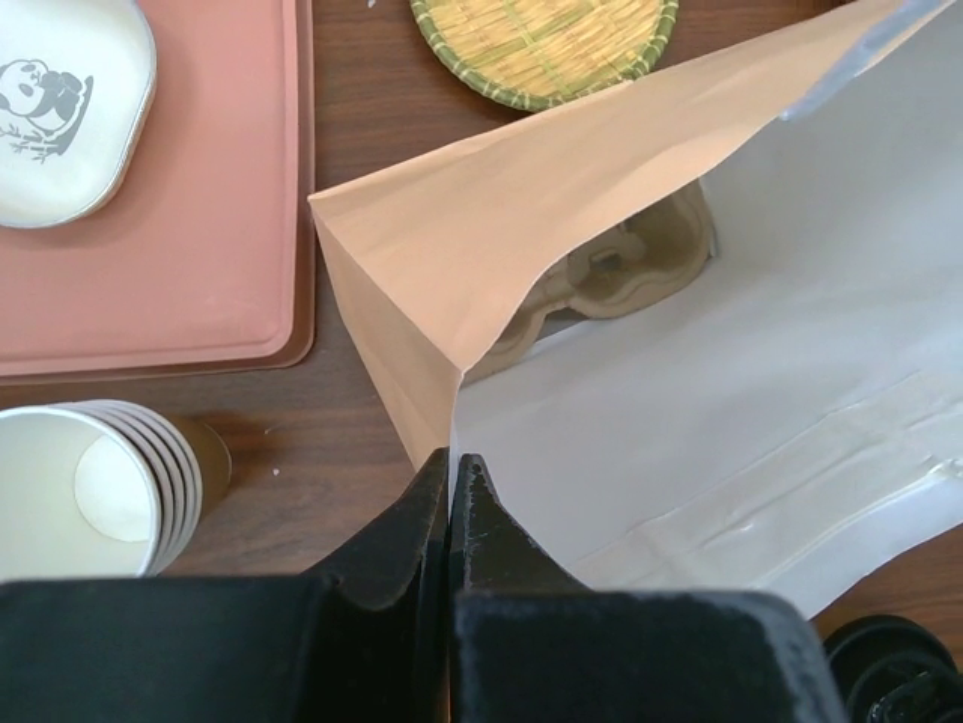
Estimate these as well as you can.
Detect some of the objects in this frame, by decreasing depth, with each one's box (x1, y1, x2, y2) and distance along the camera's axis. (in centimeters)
- round woven bamboo basket: [411, 0, 679, 111], 38.2 cm
- pink tray: [0, 0, 314, 383], 34.9 cm
- white panda dish: [0, 0, 156, 229], 33.1 cm
- white paper cup: [0, 407, 161, 580], 29.6 cm
- white paper cup: [57, 401, 188, 574], 24.7 cm

